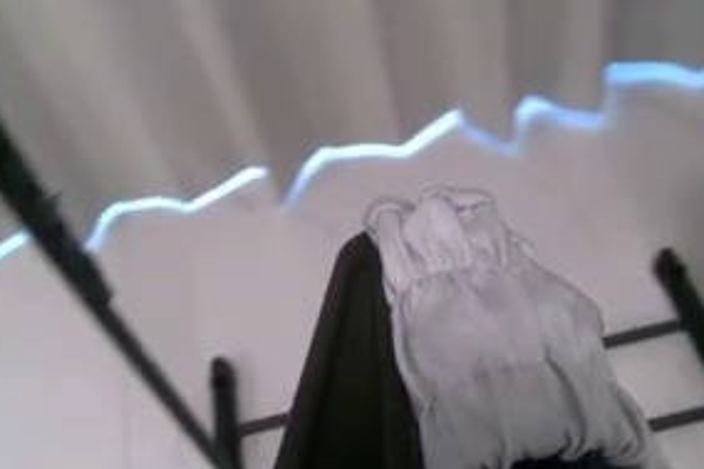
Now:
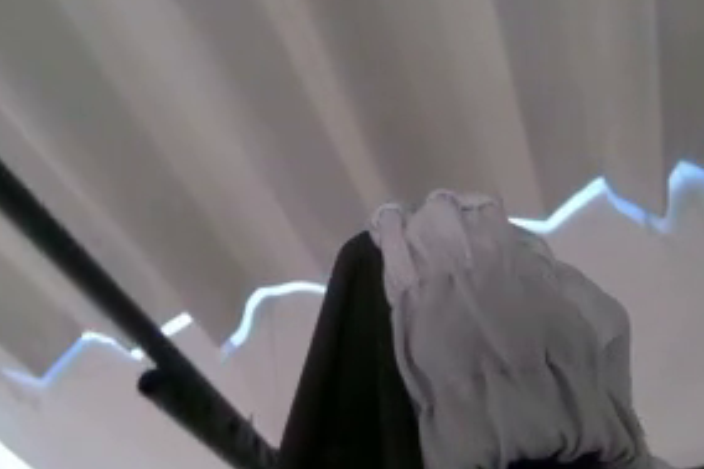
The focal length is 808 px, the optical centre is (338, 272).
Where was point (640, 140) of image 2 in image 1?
[489, 71]
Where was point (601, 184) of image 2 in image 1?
[457, 115]
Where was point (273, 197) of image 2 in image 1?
[130, 93]
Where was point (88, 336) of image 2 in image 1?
out of view
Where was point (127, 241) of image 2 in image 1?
out of view
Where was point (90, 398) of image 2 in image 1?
out of view
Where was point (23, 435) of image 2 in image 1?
out of view
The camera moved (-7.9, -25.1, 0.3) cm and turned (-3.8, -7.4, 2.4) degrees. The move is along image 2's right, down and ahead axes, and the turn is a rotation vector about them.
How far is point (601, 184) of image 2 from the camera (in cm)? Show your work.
In image 1: (457, 115)
Lens distortion: small
With the camera's turn undone = (457, 115) rotated by (3.8, 7.4, -2.4) degrees = (561, 46)
Disparity in y = 46 - 184 = -138 px
Pixels from centre = 46 - 272 = -226 px
Depth = (focal length × move down - pixels from centre × move ahead) / disparity = (808 × (-25.1) - (-226) × 0.3) / (-138) = (-20280.8 - (-67.8)) / (-138) = -20213 / (-138) = 146.5 cm
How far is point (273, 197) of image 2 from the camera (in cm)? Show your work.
In image 1: (130, 93)
Lens distortion: small
With the camera's turn undone = (130, 93) rotated by (3.8, 7.4, -2.4) degrees = (228, 48)
Disparity in y = 48 - 197 = -149 px
Pixels from centre = 48 - 272 = -224 px
Depth = (focal length × move down - pixels from centre × move ahead) / disparity = (808 × (-25.1) - (-224) × 0.3) / (-149) = (-20280.8 - (-67.2)) / (-149) = -20213.6 / (-149) = 135.7 cm
